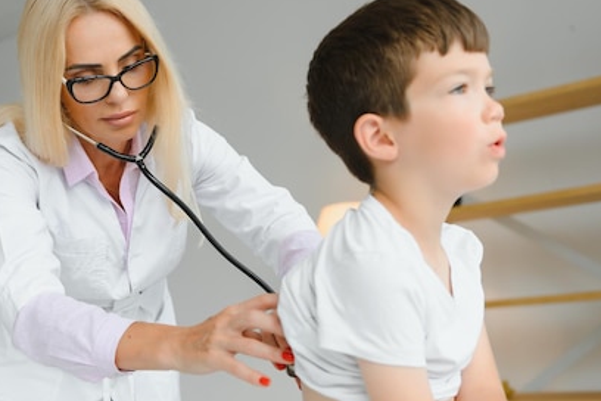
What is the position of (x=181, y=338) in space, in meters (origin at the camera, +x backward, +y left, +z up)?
(-1.01, 0.14, -0.16)

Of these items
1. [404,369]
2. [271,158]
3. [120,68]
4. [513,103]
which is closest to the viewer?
[404,369]

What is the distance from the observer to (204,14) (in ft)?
13.4

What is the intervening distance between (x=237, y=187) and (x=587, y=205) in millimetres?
1670

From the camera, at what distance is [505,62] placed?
10.3 ft

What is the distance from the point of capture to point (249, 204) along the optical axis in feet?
5.13

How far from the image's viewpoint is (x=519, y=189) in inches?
119

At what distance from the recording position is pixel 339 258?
0.95 m

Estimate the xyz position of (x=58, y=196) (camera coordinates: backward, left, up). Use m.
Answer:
(-1.44, 0.40, 0.01)

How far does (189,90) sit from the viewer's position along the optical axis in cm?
410

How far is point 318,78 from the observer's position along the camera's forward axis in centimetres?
109

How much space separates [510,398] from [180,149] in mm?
1625

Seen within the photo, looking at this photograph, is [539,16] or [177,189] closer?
[177,189]

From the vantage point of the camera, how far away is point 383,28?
1023mm

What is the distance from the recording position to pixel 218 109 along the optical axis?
3.97 m

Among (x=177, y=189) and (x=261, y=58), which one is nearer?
(x=177, y=189)

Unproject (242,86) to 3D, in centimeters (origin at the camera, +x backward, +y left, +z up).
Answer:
(-389, 25, 50)

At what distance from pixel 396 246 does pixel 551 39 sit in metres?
2.30

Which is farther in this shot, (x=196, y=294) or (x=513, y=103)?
(x=196, y=294)

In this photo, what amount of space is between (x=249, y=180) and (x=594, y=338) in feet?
5.27

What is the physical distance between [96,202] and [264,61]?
2419mm

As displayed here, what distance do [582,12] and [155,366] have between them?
2380 millimetres

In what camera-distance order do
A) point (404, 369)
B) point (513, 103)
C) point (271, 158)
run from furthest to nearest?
point (271, 158) > point (513, 103) > point (404, 369)
